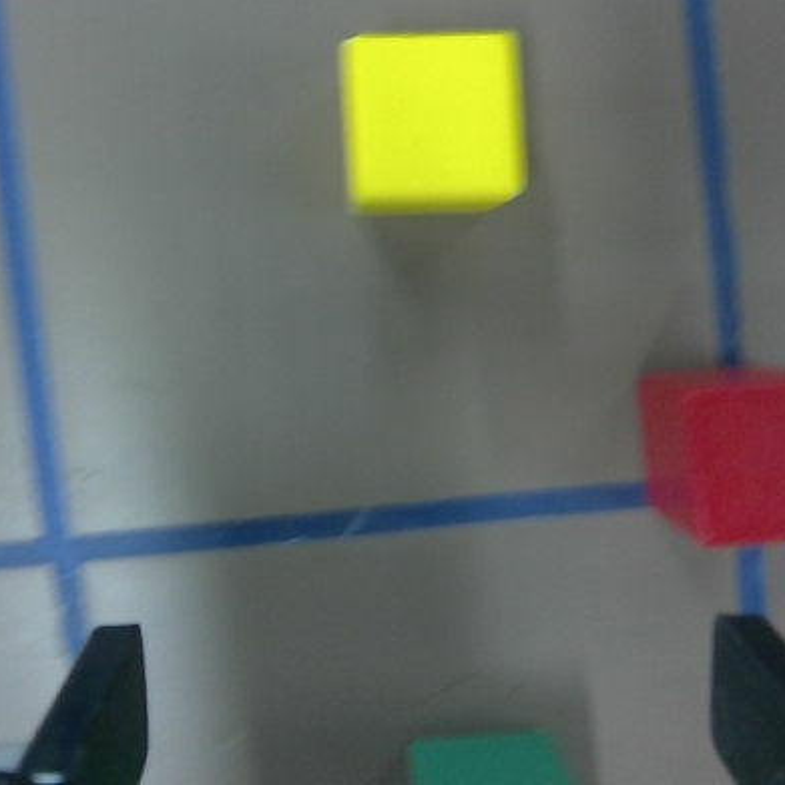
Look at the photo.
| sideways alignment to the red block at (x=747, y=444) (cm; use signs: + is right) | 10.7 |
| end effector to the red block at (x=747, y=444) axial (cm) | 12.2 |
